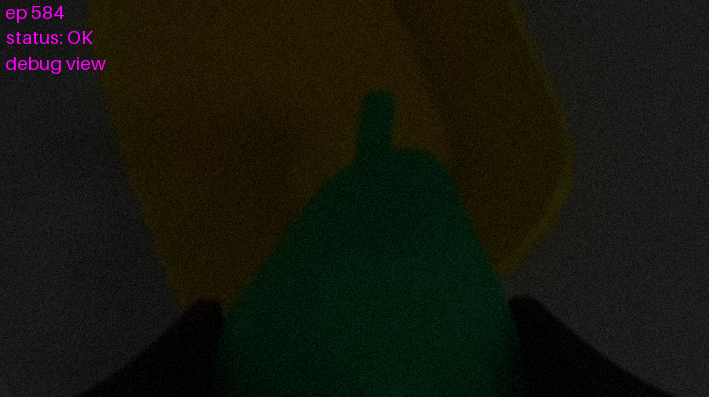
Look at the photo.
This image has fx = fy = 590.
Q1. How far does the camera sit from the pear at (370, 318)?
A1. 10.3 cm

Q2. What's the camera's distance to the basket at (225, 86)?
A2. 34.9 cm

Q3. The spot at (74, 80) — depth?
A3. 38.3 cm

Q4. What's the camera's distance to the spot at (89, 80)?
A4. 38.2 cm

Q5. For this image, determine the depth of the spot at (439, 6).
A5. 30.8 cm

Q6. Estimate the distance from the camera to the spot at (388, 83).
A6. 34.9 cm

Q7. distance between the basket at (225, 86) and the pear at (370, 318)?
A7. 27.4 cm

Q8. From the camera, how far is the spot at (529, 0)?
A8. 34.1 cm

